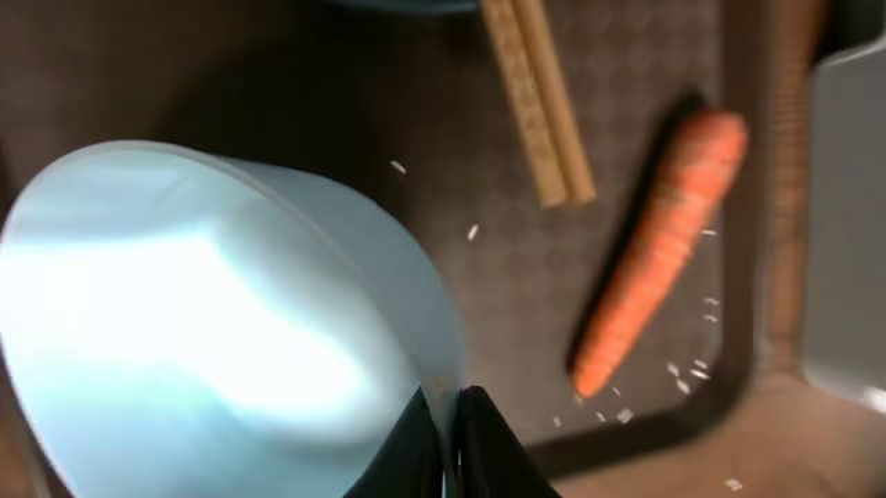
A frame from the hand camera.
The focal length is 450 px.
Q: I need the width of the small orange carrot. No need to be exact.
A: 2 cm.
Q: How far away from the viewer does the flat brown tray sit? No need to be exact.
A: 20 cm.
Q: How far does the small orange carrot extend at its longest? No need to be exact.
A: 13 cm.
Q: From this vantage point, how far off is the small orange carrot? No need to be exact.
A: 18 cm.
